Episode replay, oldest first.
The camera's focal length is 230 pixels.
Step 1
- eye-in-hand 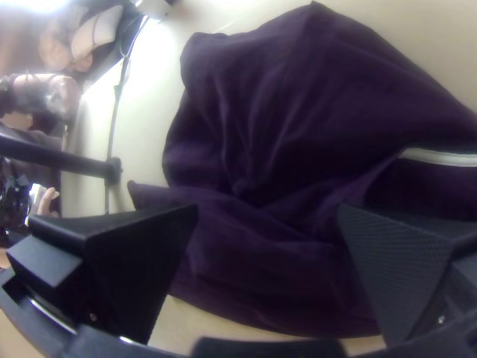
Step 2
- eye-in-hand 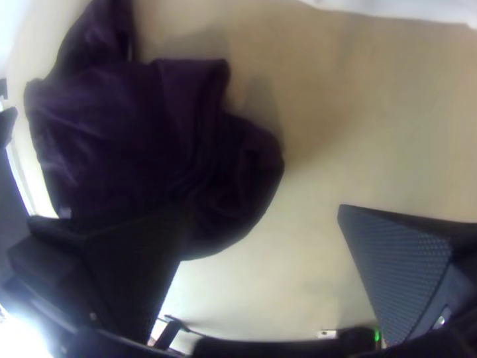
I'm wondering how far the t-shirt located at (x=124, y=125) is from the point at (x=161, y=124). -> 3.1 cm
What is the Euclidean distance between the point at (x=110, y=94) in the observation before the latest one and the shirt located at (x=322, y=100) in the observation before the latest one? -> 44.4 cm
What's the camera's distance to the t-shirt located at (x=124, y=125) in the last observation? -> 14.6 cm
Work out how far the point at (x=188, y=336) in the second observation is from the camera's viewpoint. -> 43.3 cm
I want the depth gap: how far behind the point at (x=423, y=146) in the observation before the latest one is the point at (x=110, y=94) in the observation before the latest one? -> 29.6 cm
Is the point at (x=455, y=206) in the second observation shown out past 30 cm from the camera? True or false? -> false
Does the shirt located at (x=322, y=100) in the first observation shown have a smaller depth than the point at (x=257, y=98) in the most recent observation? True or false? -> true
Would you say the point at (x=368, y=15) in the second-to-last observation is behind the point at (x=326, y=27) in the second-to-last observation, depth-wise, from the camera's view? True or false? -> true
